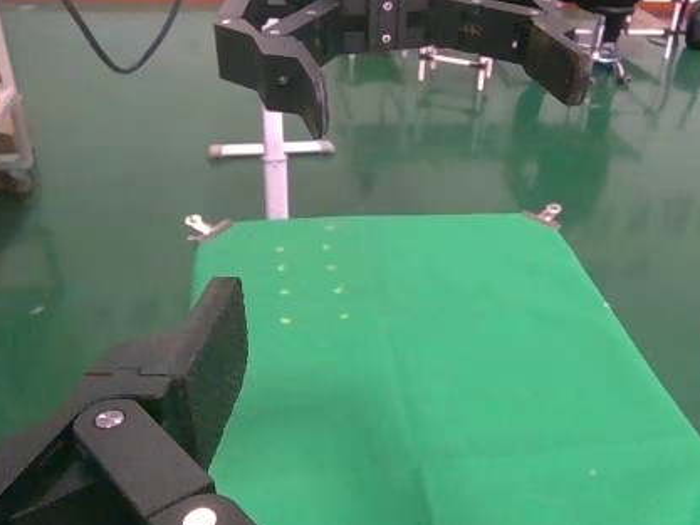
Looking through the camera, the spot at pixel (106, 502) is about 102 mm away.
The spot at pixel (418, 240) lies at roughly 1157 mm from the camera.
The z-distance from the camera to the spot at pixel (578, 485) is 742 mm.
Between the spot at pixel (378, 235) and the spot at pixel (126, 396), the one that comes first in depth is the spot at pixel (126, 396).
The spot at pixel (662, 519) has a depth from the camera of 699 mm.
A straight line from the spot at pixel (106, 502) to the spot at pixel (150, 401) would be 15 mm long.
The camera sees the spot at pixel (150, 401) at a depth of 111 mm.
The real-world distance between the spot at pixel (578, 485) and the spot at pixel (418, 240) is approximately 511 mm.
